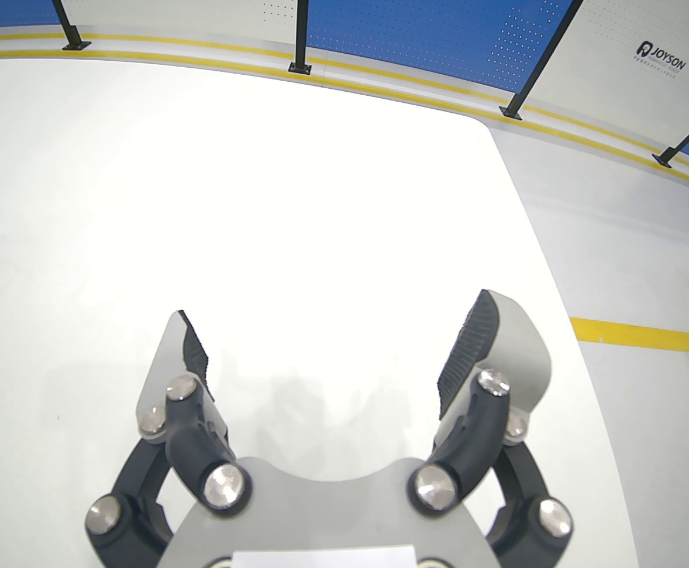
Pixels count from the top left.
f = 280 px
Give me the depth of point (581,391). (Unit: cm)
21.3 cm

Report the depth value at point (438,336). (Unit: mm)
222 mm

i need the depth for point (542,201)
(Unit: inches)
60.8 in

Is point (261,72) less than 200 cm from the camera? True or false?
true

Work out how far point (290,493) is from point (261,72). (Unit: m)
1.846 m

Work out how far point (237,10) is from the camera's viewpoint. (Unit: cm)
127.7 cm

